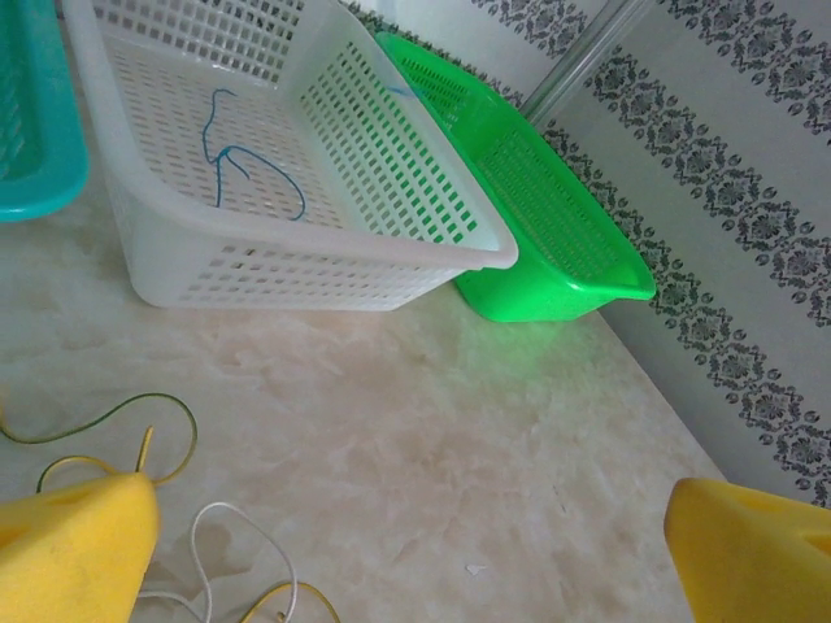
**If the robot picked up the teal basket at pixel (44, 168), would it need to carry it left or right to reach the white basket at pixel (396, 219)?**
right

**Against the white basket at pixel (396, 219), is the teal basket at pixel (44, 168) farther from or nearer to the camera? Reply farther or closer.**
closer

**down or up in the image to bring the gripper closer to the teal basket at pixel (44, 168)?**
up

